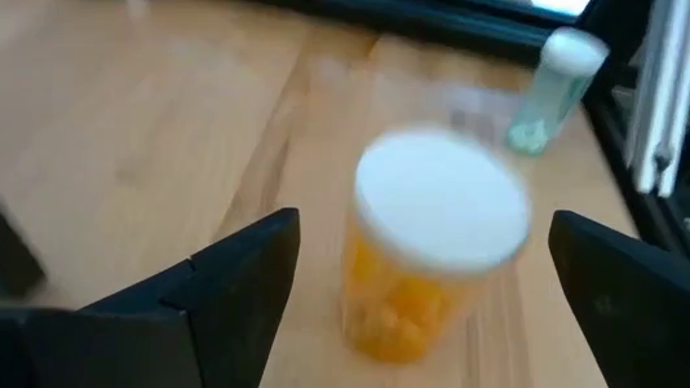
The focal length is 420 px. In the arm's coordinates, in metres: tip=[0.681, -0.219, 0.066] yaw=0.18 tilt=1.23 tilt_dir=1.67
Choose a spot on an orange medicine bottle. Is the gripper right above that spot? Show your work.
Orange medicine bottle: at (425, 251)
Where the gripper would land: (426, 231)
Error right in the picture ≈ -0.003 m
Error up in the picture ≈ -0.014 m
Picture right, in the arm's axes = (cos(yaw), sin(yaw)) = (cos(0.18), sin(0.18)) = (0.984, 0.179)
Picture up, in the arm's axes = (-sin(yaw), cos(yaw)) = (-0.179, 0.984)
Move = error right × picture right + error up × picture up = -0.003 × (0.984, 0.179) + (-0.014) × (-0.179, 0.984) = (0.000, -0.014) m
Target = tip + move = (0.681, -0.219) + (0.000, -0.014) = (0.681, -0.233) m
Distance to move = √(0.000² + (-0.014)²) = 0.014 m
Lined up (within 0.02 m)? 0.014 < 0.02, so yes
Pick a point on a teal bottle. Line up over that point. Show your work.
Teal bottle: at (553, 91)
Where the gripper would land: (426, 231)
Error right in the picture ≈ 0.073 m
Error up in the picture ≈ 0.105 m
Picture right, in the arm's axes = (cos(yaw), sin(yaw)) = (cos(0.18), sin(0.18)) = (0.984, 0.179)
Picture up, in the arm's axes = (-sin(yaw), cos(yaw)) = (-0.179, 0.984)
Move = error right × picture right + error up × picture up = 0.073 × (0.984, 0.179) + 0.105 × (-0.179, 0.984) = (0.053, 0.116) m
Target = tip + move = (0.681, -0.219) + (0.053, 0.116) = (0.734, -0.103) m
Distance to move = √(0.053² + 0.116²) = 0.128 m
Lined up before the move (within 0.02 m)? 0.128 ≥ 0.02, so no
